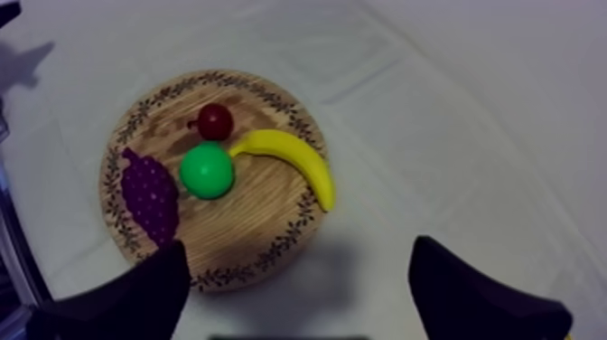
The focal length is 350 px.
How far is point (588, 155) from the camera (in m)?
0.435
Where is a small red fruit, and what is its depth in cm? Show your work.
Pixel: (213, 123)
Endpoints: (202, 137), (225, 107)
Apparent size = √((225 − 202)² + (137 − 107)²) = 38 px
True size ≈ 4.9 cm
Distance from the camera = focal length × true size / apparent size = 350 × 4.9 / 38 = 45.1 cm
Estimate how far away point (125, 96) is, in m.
0.462
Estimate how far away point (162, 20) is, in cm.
52.0
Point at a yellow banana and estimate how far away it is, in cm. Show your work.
Pixel: (268, 142)
Endpoints: (245, 135), (333, 186)
Apparent size = √((333 − 245)² + (186 − 135)²) = 102 px
True size ≈ 13.0 cm
Distance from the camera = focal length × true size / apparent size = 350 × 13.0 / 102 = 44.6 cm
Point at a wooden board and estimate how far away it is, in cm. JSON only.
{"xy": [245, 231], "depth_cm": 41.5}
